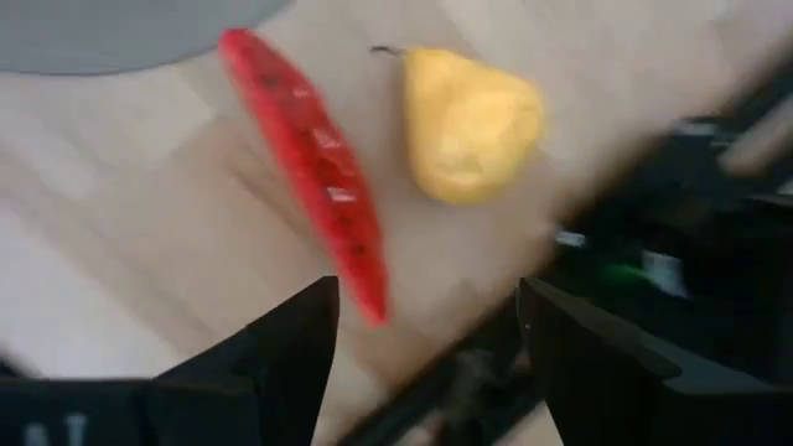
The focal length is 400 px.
Which way in the image would the yellow pear need to slide to cover the red chili located at [335, 190], left or right?
left
If the image's left-right axis were kept as is, which side of the yellow pear would the red chili located at [335, 190] be on: left or right?
left
